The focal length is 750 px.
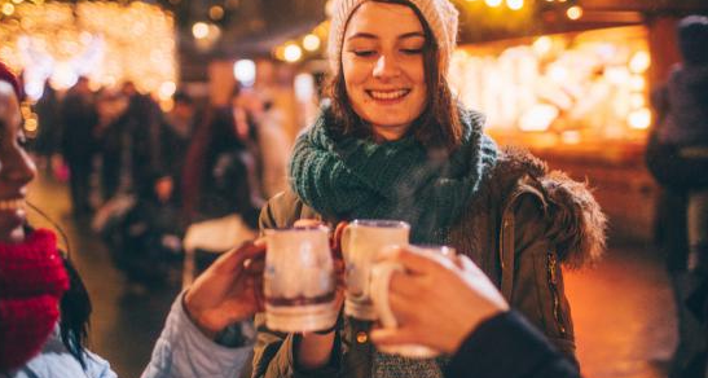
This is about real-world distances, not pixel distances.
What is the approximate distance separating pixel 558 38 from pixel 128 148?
281 inches

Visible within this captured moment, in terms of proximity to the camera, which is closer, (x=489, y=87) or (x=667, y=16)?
(x=667, y=16)

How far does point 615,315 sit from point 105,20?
17.0 metres

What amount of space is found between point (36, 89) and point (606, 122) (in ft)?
50.7

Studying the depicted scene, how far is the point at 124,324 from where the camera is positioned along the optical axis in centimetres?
683

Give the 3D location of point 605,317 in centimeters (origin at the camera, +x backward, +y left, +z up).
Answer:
(-682, -228, -117)

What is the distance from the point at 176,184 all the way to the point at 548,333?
7.34 metres

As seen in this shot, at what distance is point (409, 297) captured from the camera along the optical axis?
53.9 inches

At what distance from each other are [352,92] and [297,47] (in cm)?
1472

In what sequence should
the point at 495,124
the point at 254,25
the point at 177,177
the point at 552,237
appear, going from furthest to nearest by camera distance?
the point at 254,25, the point at 495,124, the point at 177,177, the point at 552,237

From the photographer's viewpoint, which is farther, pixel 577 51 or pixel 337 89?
pixel 577 51

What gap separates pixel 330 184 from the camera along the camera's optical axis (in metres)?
2.32

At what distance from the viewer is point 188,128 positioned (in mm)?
9532

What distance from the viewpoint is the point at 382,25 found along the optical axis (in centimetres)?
234

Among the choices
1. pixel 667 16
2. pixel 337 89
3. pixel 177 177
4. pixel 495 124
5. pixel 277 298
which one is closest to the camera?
pixel 277 298

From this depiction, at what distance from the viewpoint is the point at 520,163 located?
2.32m

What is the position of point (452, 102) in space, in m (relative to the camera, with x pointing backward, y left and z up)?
(-2.46, -0.32, 0.28)

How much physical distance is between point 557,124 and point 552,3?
2.56m

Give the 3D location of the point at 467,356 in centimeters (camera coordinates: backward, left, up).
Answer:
(-131, -20, -29)

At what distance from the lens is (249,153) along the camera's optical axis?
797 cm

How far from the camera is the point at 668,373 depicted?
538 centimetres

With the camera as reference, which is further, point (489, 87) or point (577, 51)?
point (489, 87)

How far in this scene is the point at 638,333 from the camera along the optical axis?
6370 mm
